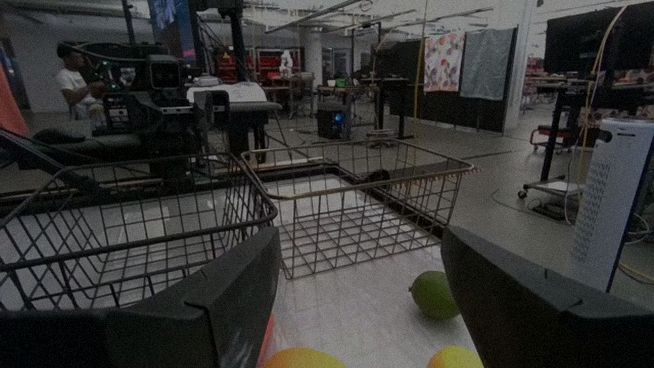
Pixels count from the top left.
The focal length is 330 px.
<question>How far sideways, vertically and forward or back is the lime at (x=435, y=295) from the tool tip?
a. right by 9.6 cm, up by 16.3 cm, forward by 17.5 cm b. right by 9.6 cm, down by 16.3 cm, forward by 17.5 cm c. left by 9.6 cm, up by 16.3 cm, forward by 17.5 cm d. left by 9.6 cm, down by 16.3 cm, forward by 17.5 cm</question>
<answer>b.</answer>
